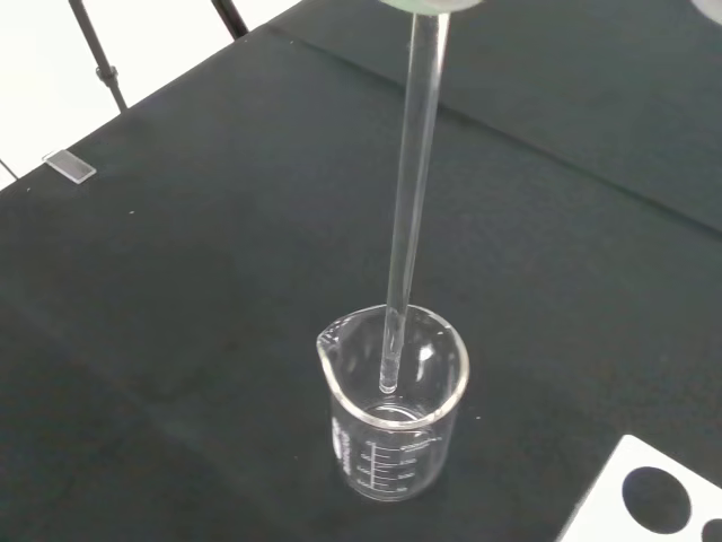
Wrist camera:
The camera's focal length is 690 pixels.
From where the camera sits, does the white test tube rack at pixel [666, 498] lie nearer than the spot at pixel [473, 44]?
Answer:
Yes
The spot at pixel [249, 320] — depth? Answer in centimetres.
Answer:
46.7 centimetres from the camera.
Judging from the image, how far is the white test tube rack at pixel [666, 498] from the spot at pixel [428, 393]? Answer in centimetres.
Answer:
The distance is about 12.6 centimetres.
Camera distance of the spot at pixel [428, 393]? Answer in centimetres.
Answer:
37.7 centimetres.
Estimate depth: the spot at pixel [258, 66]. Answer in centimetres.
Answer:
It's 65.1 centimetres away.
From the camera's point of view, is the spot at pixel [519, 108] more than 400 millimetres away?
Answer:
Yes
